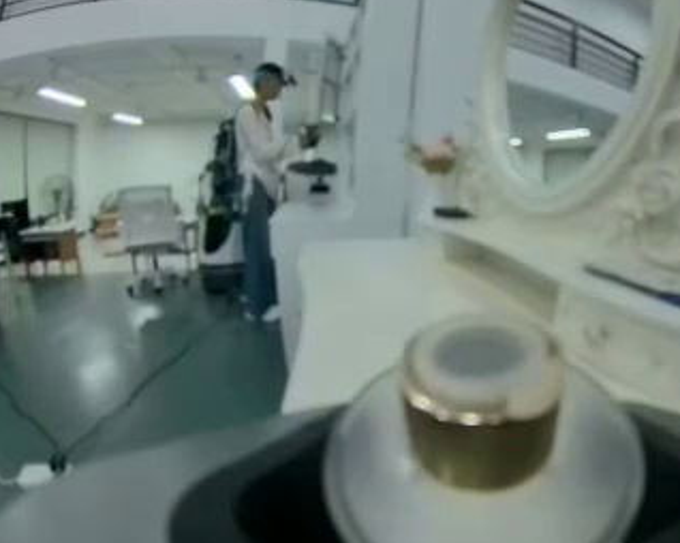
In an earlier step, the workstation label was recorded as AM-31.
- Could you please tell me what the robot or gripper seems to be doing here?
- Handling an item near a dressing table
- How far from the camera would you say the tabletop at <360, 311> is? Report lengths in m.
- 0.465 metres or so.
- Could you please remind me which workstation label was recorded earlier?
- The workstation label recorded earlier was AM-31.
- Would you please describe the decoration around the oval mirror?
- The area around the mirror has ornate, raised carved decoration.
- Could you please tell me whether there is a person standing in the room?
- Yes, there is.
